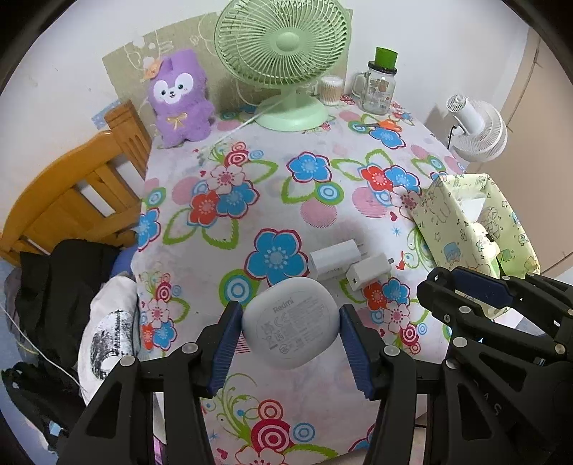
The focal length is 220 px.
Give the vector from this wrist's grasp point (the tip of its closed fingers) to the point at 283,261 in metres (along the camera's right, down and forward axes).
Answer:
(-0.007, -0.019, 0.163)

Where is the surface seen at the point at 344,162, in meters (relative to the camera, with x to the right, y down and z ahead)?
(0.104, -0.162, 0.376)

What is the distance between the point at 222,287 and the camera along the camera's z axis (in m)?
0.280

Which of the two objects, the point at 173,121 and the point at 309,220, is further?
the point at 173,121

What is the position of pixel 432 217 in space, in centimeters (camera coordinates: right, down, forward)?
(20.6, -4.7, 26.4)

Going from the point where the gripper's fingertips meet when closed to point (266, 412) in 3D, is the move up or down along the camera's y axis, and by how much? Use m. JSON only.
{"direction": "down", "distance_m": 0.159}

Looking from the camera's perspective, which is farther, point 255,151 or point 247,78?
point 255,151

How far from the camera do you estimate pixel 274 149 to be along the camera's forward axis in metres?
0.397

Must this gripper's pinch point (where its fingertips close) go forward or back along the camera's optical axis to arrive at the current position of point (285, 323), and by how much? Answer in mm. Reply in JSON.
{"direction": "back", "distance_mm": 26}

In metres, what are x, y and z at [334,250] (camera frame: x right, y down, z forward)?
(0.052, 0.000, 0.250)

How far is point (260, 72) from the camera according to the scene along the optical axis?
26.8 centimetres

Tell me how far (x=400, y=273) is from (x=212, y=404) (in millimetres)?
306

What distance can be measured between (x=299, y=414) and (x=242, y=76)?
1.651ft

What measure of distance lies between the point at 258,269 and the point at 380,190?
0.800 ft

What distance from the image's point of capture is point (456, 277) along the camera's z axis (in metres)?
0.130

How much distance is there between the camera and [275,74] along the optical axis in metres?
0.274

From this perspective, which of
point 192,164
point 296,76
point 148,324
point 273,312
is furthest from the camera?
point 192,164

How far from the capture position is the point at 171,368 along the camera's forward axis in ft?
0.201

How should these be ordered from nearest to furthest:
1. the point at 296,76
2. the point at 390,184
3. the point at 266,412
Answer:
the point at 266,412 → the point at 296,76 → the point at 390,184

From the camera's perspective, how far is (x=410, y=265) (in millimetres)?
286

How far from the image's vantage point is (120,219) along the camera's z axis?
23.13 inches

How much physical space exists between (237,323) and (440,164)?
51.8 centimetres

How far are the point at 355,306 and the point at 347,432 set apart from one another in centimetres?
16.7

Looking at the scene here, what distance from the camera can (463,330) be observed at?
7.5cm

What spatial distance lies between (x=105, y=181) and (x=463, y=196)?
0.846 m

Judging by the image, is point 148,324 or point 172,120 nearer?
point 148,324

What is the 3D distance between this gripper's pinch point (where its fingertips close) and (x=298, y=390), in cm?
16.0
